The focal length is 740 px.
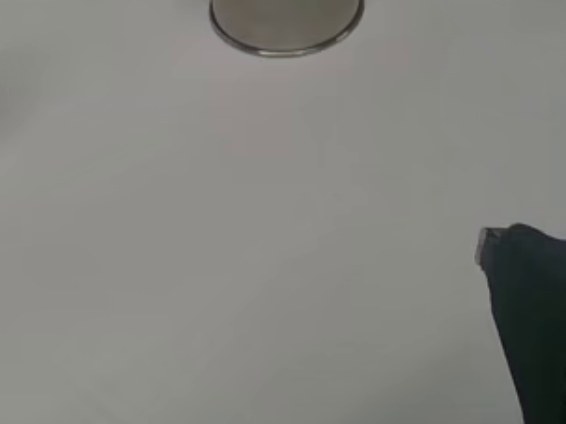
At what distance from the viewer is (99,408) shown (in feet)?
0.601

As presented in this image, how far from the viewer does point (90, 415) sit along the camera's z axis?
0.182m

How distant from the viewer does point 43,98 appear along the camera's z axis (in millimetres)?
258

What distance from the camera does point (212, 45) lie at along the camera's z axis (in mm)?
271

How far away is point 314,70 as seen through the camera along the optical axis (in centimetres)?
26.2

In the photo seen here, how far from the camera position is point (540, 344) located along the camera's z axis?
0.090m

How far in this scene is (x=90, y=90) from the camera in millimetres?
259

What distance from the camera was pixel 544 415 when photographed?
9.0 centimetres

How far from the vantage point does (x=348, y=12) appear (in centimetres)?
26.8
